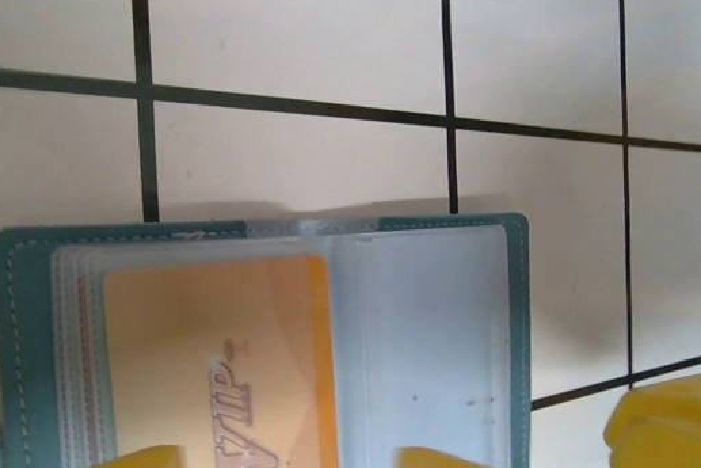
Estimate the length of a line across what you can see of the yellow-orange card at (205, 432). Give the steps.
Actual size ≈ 5.6 cm
Opposite edges: (117, 439), (336, 423)
Apparent size = √((336 − 117)² + (439 − 423)²) = 220 px
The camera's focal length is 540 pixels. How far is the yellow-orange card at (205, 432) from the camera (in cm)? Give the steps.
Distance from the camera = focal length × actual size ÷ apparent size = 540 × 5.6 ÷ 220 = 13.7 cm
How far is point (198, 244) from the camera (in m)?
0.126
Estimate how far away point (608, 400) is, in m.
0.217
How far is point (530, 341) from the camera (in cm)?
18.5
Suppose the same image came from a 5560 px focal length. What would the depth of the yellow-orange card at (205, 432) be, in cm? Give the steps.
Distance from the camera = focal length × actual size ÷ apparent size = 5560 × 5.6 ÷ 220 = 141.5 cm
